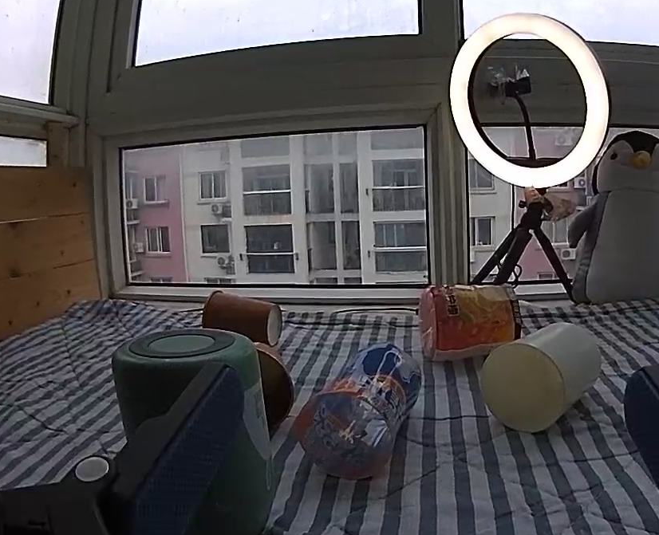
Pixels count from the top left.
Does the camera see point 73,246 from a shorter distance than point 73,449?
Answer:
No.
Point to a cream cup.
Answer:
541,375
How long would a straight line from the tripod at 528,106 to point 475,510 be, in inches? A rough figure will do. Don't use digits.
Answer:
Twenty-six inches.
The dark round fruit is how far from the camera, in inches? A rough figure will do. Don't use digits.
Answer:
No dark round fruit visible.
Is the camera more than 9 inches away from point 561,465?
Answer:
Yes.
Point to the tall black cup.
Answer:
Not found.
